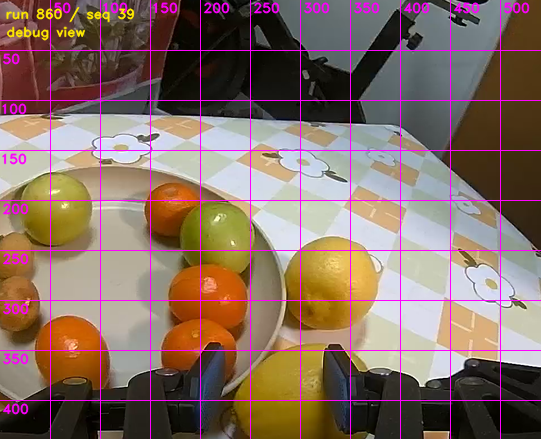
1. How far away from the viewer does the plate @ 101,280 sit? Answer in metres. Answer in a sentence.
The depth is 0.241 meters.
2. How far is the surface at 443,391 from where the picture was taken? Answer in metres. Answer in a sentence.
I'd estimate 0.095 meters.
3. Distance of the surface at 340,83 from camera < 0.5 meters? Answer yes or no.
no
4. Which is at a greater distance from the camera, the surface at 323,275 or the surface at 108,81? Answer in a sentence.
That would be the surface at 108,81.
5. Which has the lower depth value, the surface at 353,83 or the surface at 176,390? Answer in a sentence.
It looks like the surface at 176,390 is nearer.
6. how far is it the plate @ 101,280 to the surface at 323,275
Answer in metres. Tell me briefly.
0.133 meters
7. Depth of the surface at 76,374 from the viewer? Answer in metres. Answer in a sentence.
The surface at 76,374 sits about 0.160 meters away.
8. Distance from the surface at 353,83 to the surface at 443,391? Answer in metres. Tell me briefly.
Somewhere around 1.161 meters.
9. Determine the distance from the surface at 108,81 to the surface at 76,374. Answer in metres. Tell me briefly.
1.101 meters or so.
